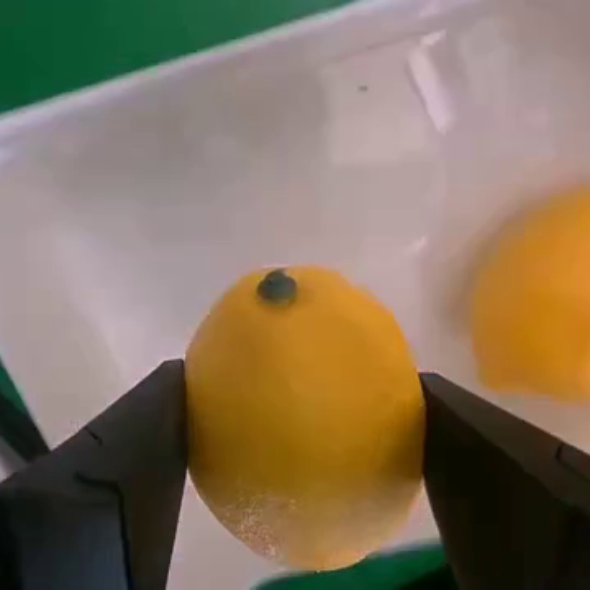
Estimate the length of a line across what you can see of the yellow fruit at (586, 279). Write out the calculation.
Real size ≈ 7.0 cm
Endpoints: (586, 187), (586, 399)
Size in pixels = 399 - 187 = 212 px
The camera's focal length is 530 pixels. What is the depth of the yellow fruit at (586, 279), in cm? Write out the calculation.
Distance from the camera = focal length * real size / size in pixels = 530 * 7.0 / 212 = 17.5 cm
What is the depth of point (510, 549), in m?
0.071
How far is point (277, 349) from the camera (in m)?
0.086
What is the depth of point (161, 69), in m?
0.163
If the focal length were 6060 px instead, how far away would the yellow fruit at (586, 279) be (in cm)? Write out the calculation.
Distance from the camera = focal length * real size / size in pixels = 6060 * 7.0 / 212 = 200.1 cm
